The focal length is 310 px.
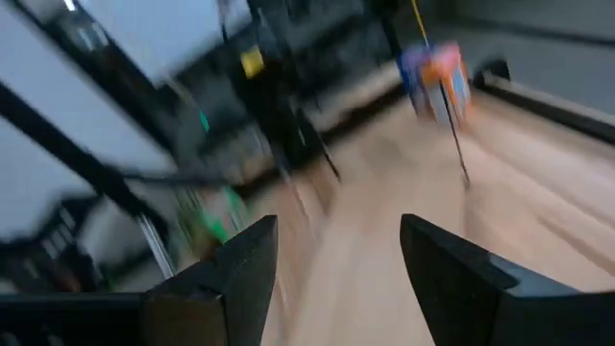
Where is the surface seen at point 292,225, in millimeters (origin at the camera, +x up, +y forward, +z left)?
(-101, 609, 42)

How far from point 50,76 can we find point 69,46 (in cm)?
33.6

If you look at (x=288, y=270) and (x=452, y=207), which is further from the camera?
(x=288, y=270)

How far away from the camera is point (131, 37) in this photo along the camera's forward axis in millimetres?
2866

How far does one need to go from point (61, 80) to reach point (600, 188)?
144.16 inches

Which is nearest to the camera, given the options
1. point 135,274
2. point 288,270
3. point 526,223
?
point 526,223

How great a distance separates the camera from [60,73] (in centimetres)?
278.2

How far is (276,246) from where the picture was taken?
0.319 feet

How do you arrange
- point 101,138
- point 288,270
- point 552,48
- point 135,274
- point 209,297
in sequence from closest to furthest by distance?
point 209,297, point 288,270, point 135,274, point 552,48, point 101,138

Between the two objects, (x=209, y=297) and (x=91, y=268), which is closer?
(x=209, y=297)

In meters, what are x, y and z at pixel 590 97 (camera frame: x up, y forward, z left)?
(0.380, 1.540, -1.377)

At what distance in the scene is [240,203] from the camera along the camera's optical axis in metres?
0.602

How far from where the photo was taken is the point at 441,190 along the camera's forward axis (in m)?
0.433

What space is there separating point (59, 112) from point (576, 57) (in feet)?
12.816

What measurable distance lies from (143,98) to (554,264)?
351.7 cm

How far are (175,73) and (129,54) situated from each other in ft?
1.417

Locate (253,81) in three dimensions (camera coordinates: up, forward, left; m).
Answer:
(0.159, 0.535, 0.105)

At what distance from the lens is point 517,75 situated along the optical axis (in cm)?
193.1

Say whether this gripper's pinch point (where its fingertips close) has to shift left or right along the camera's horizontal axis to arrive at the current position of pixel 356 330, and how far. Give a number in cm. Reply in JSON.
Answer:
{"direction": "right", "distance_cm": 3.7}

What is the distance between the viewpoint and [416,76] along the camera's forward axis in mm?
575

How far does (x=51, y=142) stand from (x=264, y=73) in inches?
16.21

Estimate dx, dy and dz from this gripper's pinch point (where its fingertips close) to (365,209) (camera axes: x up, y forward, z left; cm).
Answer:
(-3.6, 37.1, -6.9)

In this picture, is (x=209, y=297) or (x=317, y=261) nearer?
(x=209, y=297)

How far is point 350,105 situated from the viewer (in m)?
0.823

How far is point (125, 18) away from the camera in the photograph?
9.167 ft

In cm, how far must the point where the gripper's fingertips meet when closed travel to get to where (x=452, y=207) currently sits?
34.2

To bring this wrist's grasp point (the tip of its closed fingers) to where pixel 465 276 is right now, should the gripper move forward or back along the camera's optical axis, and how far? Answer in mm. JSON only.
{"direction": "back", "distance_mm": 41}
